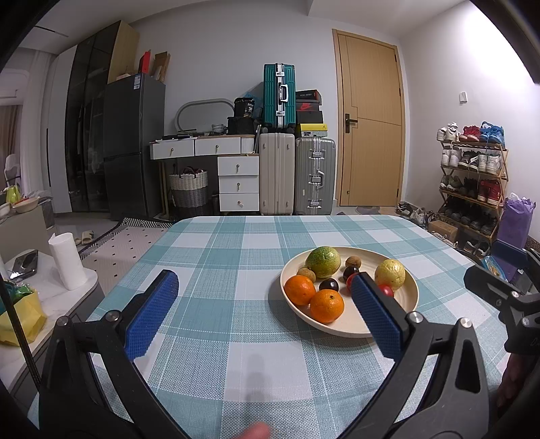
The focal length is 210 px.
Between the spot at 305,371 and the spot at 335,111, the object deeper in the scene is the spot at 335,111.
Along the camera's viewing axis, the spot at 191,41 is 1.83 m out.
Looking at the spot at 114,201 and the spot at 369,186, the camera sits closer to the spot at 114,201.
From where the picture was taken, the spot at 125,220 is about 1.99 m away.
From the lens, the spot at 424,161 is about 2.19 m away.
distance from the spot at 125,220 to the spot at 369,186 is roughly 3.18 m
